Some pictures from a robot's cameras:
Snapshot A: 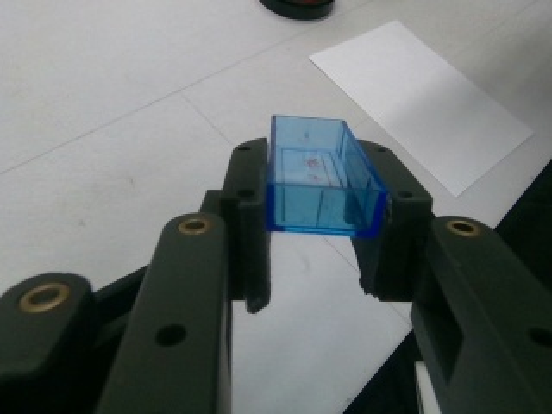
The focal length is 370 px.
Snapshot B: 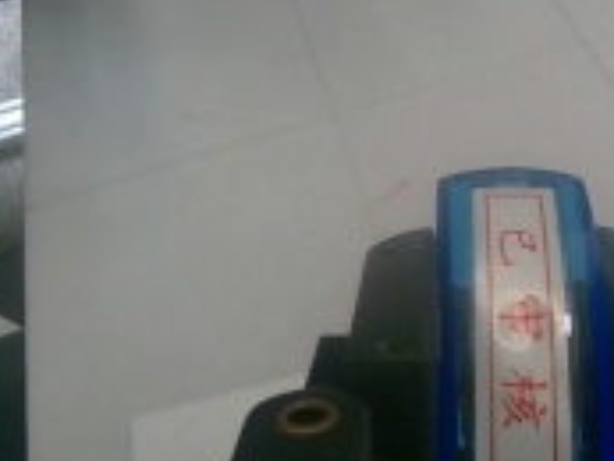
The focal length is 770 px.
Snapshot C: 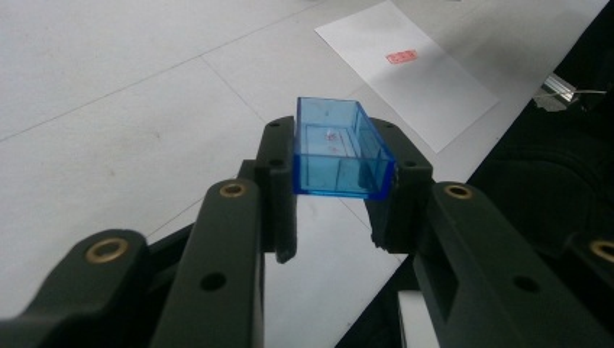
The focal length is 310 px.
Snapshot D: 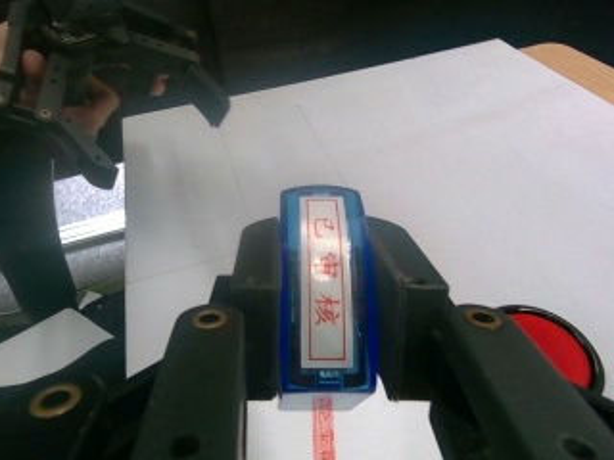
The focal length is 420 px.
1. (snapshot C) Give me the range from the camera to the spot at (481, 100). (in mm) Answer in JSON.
{"estimate_mm": 282}
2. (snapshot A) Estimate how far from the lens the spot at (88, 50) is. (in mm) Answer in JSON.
{"estimate_mm": 243}
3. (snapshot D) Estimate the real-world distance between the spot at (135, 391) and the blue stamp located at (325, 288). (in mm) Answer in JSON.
{"estimate_mm": 41}
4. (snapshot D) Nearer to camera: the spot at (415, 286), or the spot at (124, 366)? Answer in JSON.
{"estimate": "spot at (415, 286)"}
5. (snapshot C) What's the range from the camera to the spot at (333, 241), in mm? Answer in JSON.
{"estimate_mm": 187}
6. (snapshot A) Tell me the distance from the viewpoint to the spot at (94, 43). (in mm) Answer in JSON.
{"estimate_mm": 248}
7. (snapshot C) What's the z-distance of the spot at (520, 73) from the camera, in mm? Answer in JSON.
{"estimate_mm": 318}
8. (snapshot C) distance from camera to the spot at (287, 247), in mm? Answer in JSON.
{"estimate_mm": 92}
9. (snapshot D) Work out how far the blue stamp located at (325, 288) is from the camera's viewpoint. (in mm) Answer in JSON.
{"estimate_mm": 87}
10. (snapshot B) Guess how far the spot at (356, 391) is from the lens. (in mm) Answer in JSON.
{"estimate_mm": 76}
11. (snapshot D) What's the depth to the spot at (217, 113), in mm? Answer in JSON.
{"estimate_mm": 300}
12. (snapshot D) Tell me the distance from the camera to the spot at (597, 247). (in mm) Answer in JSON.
{"estimate_mm": 316}
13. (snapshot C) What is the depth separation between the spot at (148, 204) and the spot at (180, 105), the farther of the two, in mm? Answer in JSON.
{"estimate_mm": 34}
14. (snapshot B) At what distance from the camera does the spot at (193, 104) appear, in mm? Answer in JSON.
{"estimate_mm": 286}
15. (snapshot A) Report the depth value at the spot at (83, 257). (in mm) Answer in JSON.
{"estimate_mm": 175}
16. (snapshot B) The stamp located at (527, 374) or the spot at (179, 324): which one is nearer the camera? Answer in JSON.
{"estimate": "stamp located at (527, 374)"}
